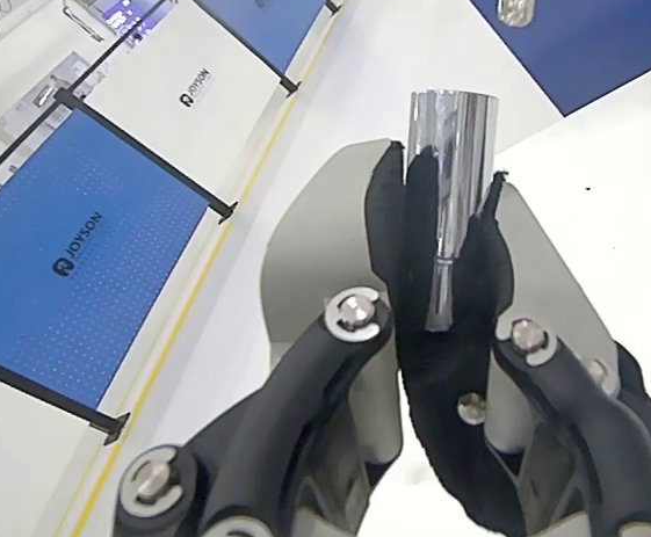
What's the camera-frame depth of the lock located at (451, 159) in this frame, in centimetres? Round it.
11 cm from the camera.
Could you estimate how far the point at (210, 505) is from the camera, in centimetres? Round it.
7 cm or so.
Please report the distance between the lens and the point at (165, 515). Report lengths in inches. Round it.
The depth is 3 in.
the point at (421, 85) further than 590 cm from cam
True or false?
false
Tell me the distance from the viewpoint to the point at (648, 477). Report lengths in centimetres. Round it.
I'd estimate 7 cm.
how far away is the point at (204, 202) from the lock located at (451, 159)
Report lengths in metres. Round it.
Approximately 3.77 m.
